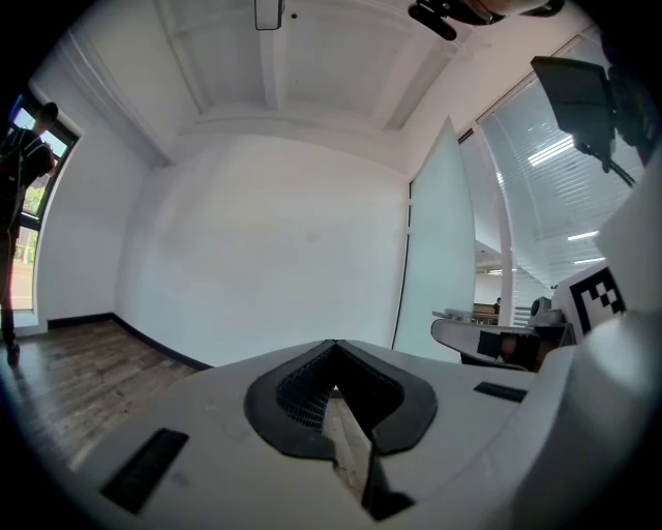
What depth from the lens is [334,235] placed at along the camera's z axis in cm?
135.8

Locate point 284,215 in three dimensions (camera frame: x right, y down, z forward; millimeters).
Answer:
(-413, -418, 1298)

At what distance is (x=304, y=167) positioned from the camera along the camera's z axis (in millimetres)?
1373

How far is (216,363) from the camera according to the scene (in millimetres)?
1065

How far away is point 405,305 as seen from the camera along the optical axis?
124.7 cm

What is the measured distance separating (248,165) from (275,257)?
982mm

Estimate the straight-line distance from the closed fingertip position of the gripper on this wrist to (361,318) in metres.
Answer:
1.314

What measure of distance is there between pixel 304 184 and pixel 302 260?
2.338 ft

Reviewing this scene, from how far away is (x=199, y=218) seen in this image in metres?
1.157

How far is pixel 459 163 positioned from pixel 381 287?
1108 mm

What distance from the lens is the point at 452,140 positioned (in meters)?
0.644

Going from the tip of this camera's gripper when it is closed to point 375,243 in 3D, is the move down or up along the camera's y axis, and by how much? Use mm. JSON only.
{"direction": "up", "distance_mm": 240}

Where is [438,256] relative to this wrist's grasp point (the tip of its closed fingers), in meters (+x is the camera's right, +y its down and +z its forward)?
(0.736, -0.107, 0.869)

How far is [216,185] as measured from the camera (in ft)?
3.965

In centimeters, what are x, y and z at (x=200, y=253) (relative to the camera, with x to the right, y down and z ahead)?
(-116.6, -9.4, 113.7)

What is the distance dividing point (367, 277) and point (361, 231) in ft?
1.409

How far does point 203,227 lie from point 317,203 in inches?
42.09

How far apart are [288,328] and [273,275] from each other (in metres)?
0.455

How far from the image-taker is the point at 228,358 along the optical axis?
109.2 cm

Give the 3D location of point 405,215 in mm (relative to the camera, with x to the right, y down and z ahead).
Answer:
(769, -502, 1509)

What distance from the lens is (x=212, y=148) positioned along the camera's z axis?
122.3cm

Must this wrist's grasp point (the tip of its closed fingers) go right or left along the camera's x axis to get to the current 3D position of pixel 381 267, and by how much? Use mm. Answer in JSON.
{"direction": "right", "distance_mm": 442}
